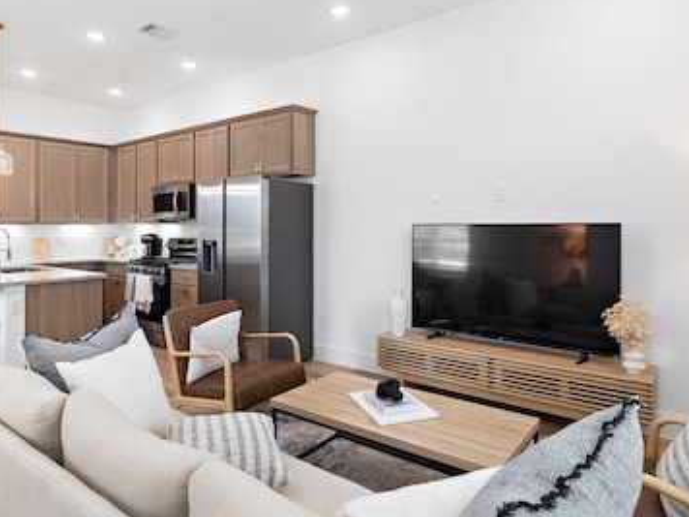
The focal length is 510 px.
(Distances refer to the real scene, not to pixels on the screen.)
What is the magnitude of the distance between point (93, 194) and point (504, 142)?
5574 mm

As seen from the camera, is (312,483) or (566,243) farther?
(566,243)

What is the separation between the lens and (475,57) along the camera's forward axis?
3952mm

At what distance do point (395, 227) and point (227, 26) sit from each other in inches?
90.1

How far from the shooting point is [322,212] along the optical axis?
501cm

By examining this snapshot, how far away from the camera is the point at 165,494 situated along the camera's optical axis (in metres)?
1.16

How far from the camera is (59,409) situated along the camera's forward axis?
1.55 metres

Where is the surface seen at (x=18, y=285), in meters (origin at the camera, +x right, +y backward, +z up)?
(-2.58, -3.98, -0.20)

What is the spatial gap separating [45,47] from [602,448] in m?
5.51

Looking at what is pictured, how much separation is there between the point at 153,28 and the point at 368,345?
11.2ft

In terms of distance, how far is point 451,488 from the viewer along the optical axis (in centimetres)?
119

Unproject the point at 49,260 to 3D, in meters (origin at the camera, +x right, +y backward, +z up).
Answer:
(-3.88, -6.61, 0.00)

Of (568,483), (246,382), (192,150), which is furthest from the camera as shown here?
(192,150)

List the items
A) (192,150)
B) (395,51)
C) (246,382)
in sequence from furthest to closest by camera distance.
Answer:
(192,150), (395,51), (246,382)

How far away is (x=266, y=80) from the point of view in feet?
17.8

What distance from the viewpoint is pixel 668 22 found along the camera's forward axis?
3.15 metres

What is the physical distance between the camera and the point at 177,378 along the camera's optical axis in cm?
298

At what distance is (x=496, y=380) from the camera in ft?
11.8

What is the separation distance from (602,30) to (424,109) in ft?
4.65

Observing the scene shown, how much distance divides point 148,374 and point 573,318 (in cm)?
268

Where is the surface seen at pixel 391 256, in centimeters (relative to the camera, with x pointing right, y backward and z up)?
(41, -452, 4)

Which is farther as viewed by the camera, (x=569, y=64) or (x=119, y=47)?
(x=119, y=47)

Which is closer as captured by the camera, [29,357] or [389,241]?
[29,357]
